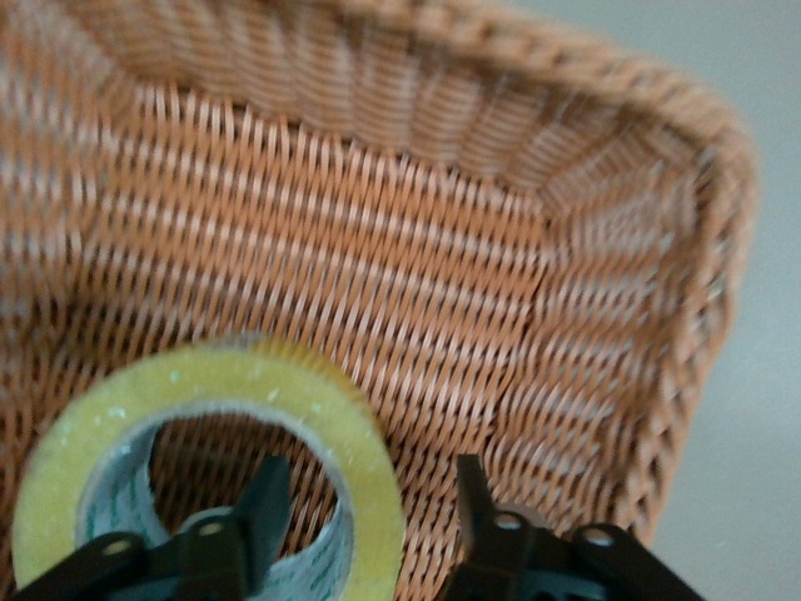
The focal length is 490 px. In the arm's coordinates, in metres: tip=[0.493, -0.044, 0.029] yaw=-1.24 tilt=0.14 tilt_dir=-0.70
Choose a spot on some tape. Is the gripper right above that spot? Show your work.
Tape: at (364, 438)
Spot straight below the gripper: (371, 478)
Error right in the picture ≈ -0.003 m
Error up in the picture ≈ 0.021 m
Picture right, in the arm's axes = (cos(yaw), sin(yaw)) = (cos(-1.24), sin(-1.24)) = (0.325, -0.946)
Picture up, in the arm's axes = (-sin(yaw), cos(yaw)) = (0.946, 0.325)
Move = error right × picture right + error up × picture up = -0.003 × (0.325, -0.946) + 0.021 × (0.946, 0.325) = (0.019, 0.010) m
New position = tip + move = (0.493, -0.044) + (0.019, 0.010) = (0.512, -0.034) m
Distance to move = √(0.019² + 0.010²) = 0.021 m
Lined up (within 0.02 m)? 0.021 ≥ 0.02, so no
